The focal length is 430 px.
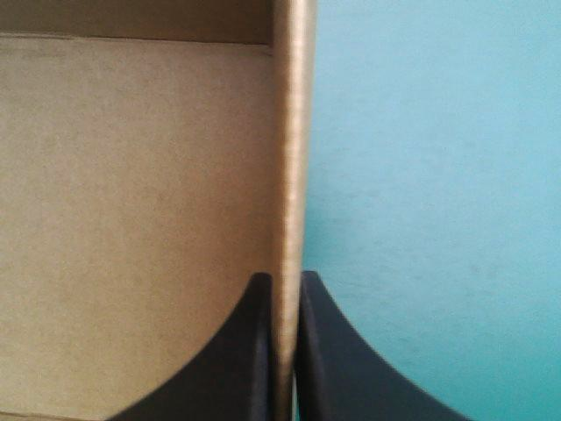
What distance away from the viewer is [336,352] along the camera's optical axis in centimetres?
8.0

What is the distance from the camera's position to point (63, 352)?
0.669 ft

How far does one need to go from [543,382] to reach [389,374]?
0.23m

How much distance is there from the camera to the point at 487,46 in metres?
0.23

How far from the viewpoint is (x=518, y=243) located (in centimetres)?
23.9

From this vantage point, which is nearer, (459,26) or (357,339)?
(357,339)

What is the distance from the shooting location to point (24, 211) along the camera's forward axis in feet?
0.63

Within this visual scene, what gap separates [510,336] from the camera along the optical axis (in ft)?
0.79

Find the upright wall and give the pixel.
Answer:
[294,132]

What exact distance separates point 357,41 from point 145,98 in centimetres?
11.5

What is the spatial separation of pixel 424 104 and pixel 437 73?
18 mm

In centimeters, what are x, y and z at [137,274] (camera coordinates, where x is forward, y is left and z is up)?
(19.4, 6.3, -3.7)

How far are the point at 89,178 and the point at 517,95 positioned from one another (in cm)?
21.9

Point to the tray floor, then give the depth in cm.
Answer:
[131,219], 19.0 cm

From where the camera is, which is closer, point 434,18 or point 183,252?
point 183,252

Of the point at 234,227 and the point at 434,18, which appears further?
the point at 434,18

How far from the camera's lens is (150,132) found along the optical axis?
0.18 m

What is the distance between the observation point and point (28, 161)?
0.622ft

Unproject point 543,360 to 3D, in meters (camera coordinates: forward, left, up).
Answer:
(0.243, -0.147, -0.095)
